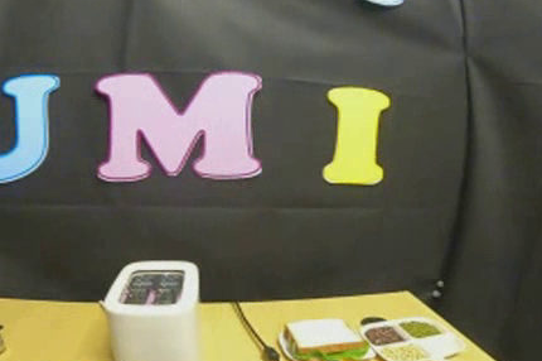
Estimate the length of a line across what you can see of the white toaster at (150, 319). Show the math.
Physical span ≈ 12.0 cm
Edges: (109, 321), (199, 318)
Span in the image = √((199 - 109)² + (321 - 318)²) = 90 px
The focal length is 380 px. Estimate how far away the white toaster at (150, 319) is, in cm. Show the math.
Distance = focal length × physical span / span in the image = 380 × 12.0 / 90 = 50.7 cm
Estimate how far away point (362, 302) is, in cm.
81.9
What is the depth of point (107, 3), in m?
0.70
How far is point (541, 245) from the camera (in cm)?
72.8
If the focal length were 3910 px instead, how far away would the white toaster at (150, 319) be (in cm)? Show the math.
Distance = focal length × physical span / span in the image = 3910 × 12.0 / 90 = 521.3 cm
